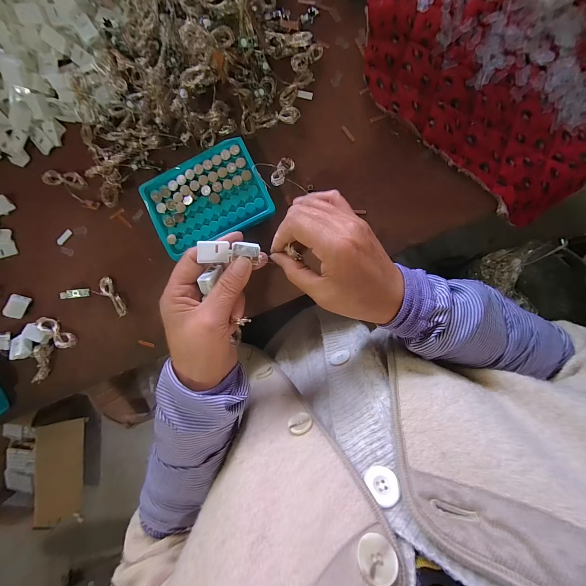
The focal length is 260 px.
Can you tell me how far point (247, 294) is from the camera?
0.31 metres

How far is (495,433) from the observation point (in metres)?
0.18

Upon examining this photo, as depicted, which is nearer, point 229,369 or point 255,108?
point 229,369

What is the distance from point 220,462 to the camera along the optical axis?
26.1cm

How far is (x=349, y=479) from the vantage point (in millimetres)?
192

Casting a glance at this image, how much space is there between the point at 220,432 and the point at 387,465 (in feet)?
0.47

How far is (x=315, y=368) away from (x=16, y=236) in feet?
1.41

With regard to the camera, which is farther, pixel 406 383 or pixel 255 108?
pixel 255 108

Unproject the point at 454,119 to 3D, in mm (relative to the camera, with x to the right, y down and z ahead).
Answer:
(187, -202, 302)

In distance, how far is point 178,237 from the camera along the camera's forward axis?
0.30 meters

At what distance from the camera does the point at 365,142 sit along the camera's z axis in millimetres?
318

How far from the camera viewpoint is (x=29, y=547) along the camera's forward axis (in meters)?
1.18

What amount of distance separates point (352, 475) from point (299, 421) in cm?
6.5

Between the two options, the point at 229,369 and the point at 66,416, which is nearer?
the point at 229,369

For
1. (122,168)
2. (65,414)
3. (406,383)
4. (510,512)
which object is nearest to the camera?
(510,512)

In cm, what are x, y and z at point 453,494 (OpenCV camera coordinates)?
(10.1, 12.7, 16.7)

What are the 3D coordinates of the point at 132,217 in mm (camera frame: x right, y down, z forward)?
(-208, -98, 341)

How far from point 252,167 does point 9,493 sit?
72.01 inches

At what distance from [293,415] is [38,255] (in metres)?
0.39

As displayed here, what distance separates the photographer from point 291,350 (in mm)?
376

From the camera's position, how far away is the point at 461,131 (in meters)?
0.30

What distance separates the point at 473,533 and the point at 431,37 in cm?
46.0

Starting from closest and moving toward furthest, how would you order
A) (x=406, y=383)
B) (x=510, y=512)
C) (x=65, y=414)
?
1. (x=510, y=512)
2. (x=406, y=383)
3. (x=65, y=414)
